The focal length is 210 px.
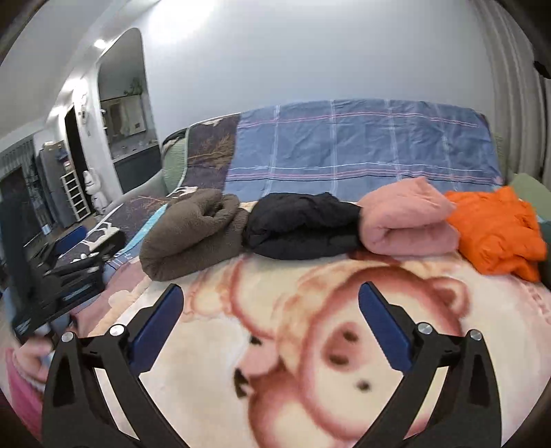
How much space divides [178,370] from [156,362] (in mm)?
43

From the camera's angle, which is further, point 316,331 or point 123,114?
point 123,114

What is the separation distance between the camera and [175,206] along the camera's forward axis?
491 millimetres

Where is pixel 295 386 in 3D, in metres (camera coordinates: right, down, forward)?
(0.028, 0.195, 0.198)

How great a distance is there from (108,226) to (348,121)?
4.278 feet

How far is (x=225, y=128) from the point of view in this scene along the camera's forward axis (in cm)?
128.3

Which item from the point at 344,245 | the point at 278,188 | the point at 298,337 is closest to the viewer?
the point at 298,337

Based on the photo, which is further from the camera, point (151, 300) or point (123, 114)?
point (123, 114)

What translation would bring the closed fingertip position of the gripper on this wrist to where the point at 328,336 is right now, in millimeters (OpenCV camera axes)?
(76, 119, 125)

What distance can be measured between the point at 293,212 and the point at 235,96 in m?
1.227

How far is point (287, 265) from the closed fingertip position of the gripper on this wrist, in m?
0.272

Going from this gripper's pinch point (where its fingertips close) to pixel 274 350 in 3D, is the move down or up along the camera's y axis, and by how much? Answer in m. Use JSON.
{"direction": "down", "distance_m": 0.135}

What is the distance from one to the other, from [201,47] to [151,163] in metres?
2.407

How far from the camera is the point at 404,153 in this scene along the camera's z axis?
895 mm

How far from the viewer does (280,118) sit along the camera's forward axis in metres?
1.151

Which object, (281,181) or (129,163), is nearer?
(281,181)

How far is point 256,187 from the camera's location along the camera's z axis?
3.611ft

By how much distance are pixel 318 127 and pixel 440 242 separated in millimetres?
935

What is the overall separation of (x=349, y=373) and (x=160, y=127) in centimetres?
198.2

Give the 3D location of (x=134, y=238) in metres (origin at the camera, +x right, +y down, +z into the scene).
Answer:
(-0.514, 0.059, 0.679)

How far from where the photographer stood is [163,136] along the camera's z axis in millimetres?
1572

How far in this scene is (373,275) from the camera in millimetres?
330

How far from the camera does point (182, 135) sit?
1400mm

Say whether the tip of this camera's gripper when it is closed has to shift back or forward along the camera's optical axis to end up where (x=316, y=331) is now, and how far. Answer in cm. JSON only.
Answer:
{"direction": "forward", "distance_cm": 13.7}

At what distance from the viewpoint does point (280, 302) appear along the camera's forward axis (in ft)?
1.059

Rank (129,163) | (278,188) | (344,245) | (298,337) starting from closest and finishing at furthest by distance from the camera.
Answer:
(298,337) → (344,245) → (278,188) → (129,163)

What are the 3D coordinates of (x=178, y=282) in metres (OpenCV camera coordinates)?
(-0.207, 0.131, 0.425)
